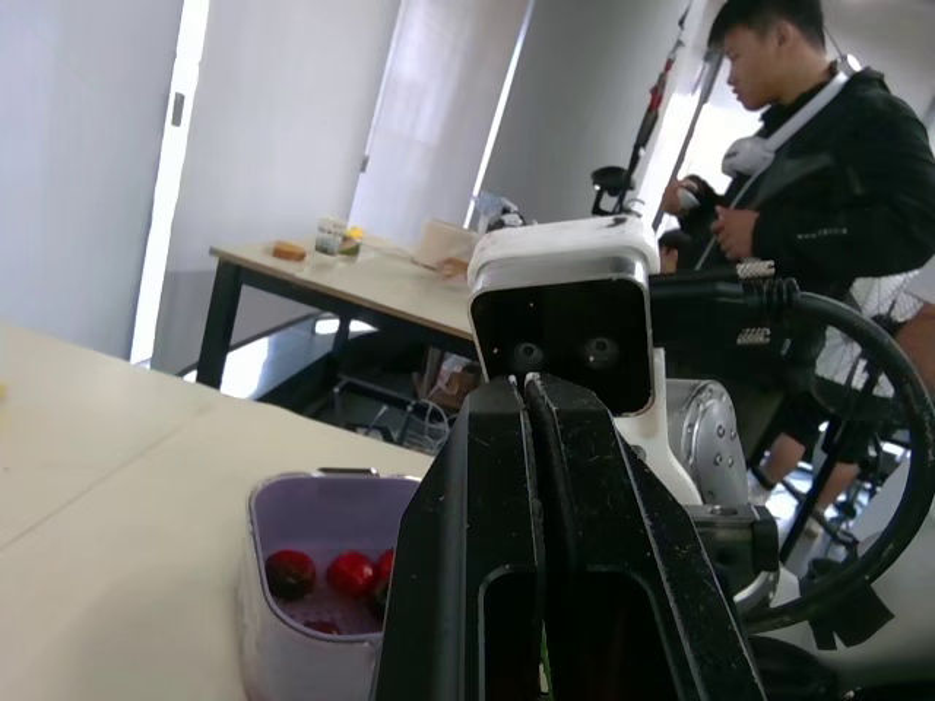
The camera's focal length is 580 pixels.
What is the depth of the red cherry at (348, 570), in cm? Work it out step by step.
True size ≈ 2.9 cm
Endpoints: (336, 558), (368, 590)
Size in the image = √((368 − 336)² + (590 − 558)²) = 45 px
Depth = focal length × true size ÷ size in the image = 580 × 2.9 ÷ 45 = 37.4 cm
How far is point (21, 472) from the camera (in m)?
0.412
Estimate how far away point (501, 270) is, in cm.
14.1
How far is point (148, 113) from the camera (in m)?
1.067
